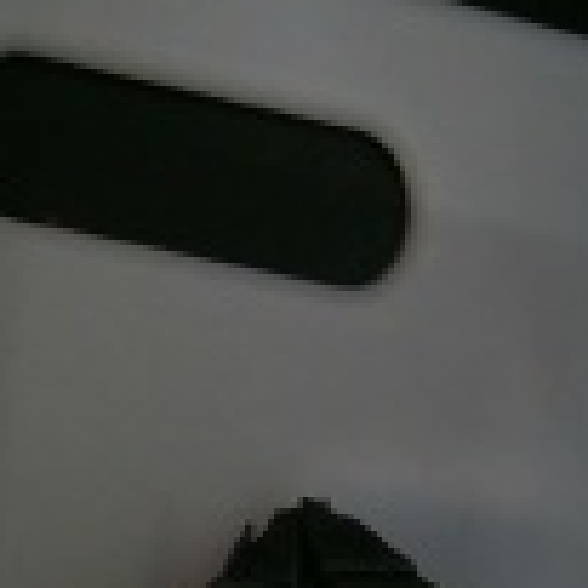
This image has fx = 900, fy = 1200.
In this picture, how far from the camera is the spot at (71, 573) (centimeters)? 17.0 cm, roughly.
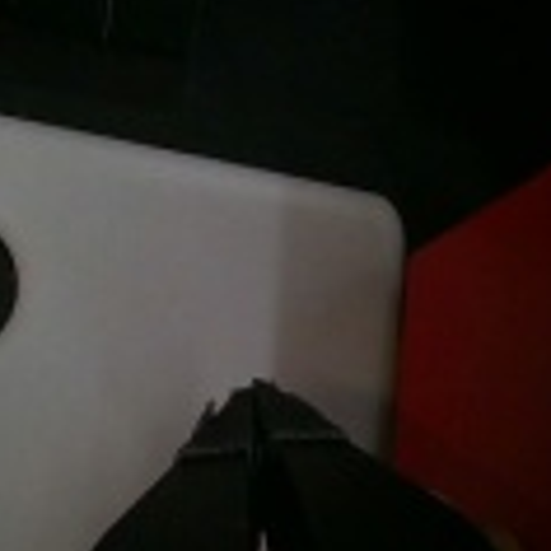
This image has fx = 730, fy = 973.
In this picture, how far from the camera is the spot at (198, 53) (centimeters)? 21.3 cm, roughly.
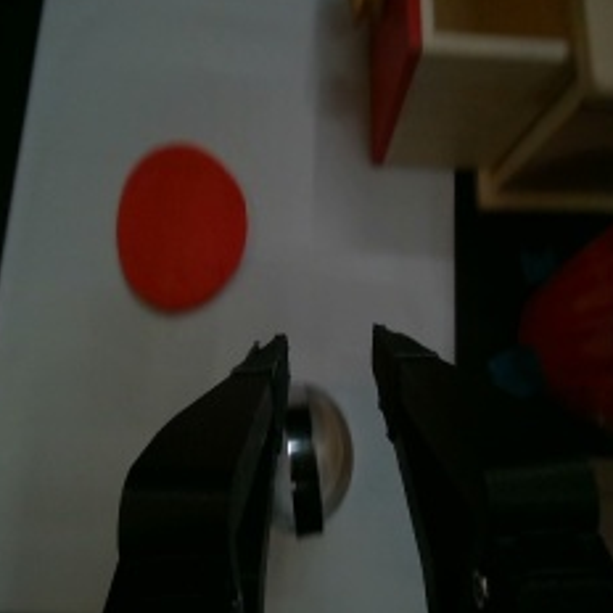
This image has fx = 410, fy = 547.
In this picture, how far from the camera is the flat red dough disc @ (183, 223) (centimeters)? 25.7 cm, roughly.
